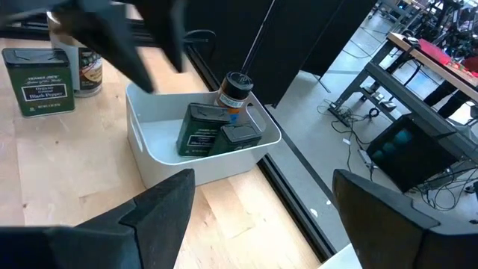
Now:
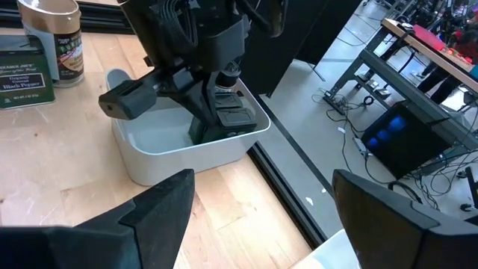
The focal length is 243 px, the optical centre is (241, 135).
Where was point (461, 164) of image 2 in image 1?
[469, 179]
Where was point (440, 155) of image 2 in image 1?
[447, 170]
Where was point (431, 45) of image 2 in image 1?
[437, 60]
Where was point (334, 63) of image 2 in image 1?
[340, 74]
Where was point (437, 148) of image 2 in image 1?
[444, 162]
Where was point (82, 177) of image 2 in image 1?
[99, 184]
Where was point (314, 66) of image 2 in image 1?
[320, 77]
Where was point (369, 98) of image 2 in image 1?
[374, 110]
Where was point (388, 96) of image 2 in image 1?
[393, 109]
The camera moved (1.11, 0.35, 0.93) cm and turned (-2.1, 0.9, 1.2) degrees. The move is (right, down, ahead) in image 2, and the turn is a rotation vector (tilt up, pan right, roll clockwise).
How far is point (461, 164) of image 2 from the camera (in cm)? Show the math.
Same point in image 1: (469, 179)
Lens distortion: small
Without the rotation = (469, 179) rotated by (2.1, -0.9, -1.2) degrees = (461, 165)
Shift in y = 165 - 164 = 1 px, too small to triangulate
Depth ≈ 243.7 cm
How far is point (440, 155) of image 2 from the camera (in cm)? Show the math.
Same point in image 1: (447, 170)
Lens distortion: small
Without the rotation = (447, 170) rotated by (2.1, -0.9, -1.2) degrees = (440, 156)
Shift in y = 156 - 155 = 1 px, too small to triangulate
Depth ≈ 187.1 cm
